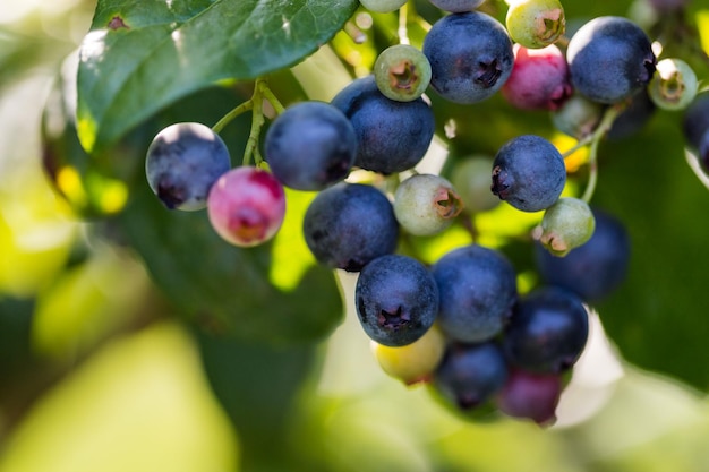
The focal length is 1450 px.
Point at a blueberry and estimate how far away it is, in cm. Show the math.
Position in the image: (385, 127)
Endpoints: (344, 87), (420, 160)
Size in pixels = √((420 − 344)² + (160 − 87)²) = 105 px
Physical size ≈ 1.5 cm
Distance from the camera = focal length × physical size ÷ size in pixels = 1450 × 1.5 ÷ 105 = 20.7 cm
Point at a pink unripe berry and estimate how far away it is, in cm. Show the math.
Position in the image: (246, 206)
Endpoints: (233, 243), (259, 169)
Size in pixels = √((259 − 233)² + (243 − 169)²) = 78 px
Physical size ≈ 1.0 cm
Distance from the camera = focal length × physical size ÷ size in pixels = 1450 × 1.0 ÷ 78 = 18.6 cm
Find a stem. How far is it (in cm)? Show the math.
Position in the image: (595, 151)
Endpoints: (584, 200), (611, 106)
Size in pixels = √((611 − 584)² + (200 − 106)²) = 98 px
Physical size ≈ 1.5 cm
Distance from the camera = focal length × physical size ÷ size in pixels = 1450 × 1.5 ÷ 98 = 22.2 cm
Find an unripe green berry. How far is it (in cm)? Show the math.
Position in the image: (412, 357)
Endpoints: (381, 366), (444, 348)
Size in pixels = √((444 − 381)² + (366 − 348)²) = 66 px
Physical size ≈ 1.1 cm
Distance from the camera = focal length × physical size ÷ size in pixels = 1450 × 1.1 ÷ 66 = 24.2 cm
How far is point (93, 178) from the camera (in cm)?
26.6
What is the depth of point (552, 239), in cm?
21.3
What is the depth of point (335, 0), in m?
0.209
